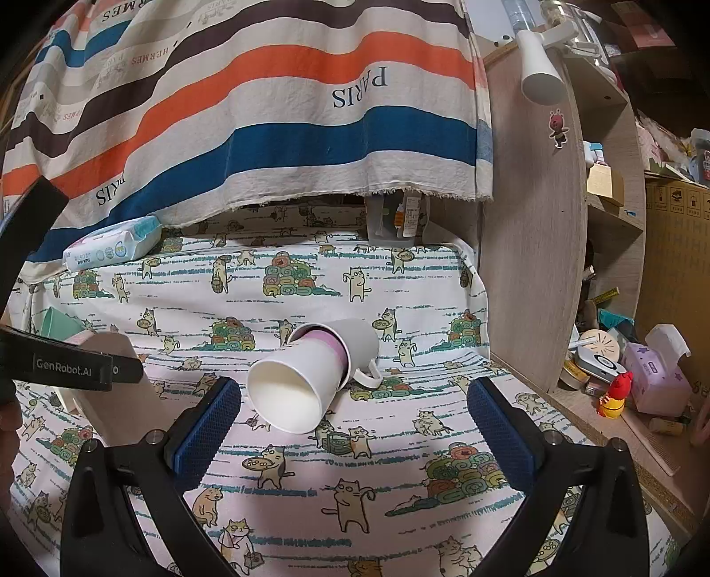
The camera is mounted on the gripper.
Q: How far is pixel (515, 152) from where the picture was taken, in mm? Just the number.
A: 292
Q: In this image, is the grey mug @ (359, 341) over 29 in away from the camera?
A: No
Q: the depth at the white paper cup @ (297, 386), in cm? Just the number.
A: 27.1
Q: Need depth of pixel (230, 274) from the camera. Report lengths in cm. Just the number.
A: 35.7
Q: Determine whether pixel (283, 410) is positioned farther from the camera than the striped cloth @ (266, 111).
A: No
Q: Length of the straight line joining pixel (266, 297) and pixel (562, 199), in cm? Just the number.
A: 40.8
